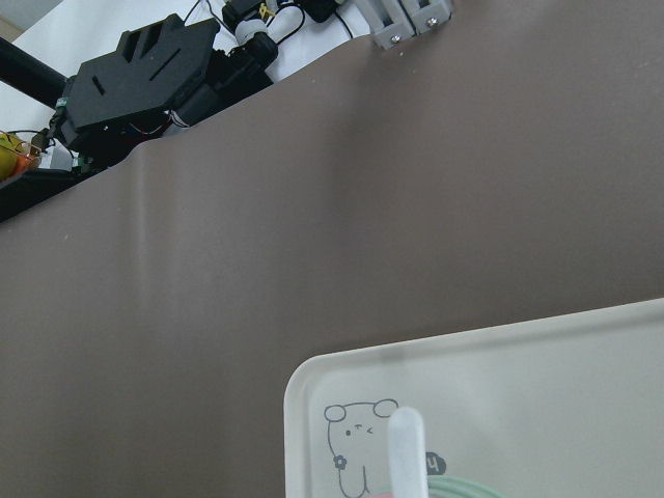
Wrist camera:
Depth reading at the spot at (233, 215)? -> 47.7 centimeters.
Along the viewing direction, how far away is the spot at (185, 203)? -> 52.2 centimeters.
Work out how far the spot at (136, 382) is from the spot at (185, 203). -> 19.1 centimeters.
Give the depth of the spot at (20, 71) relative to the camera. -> 83.6 centimeters.
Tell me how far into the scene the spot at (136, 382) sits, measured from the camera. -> 48.0 centimeters.
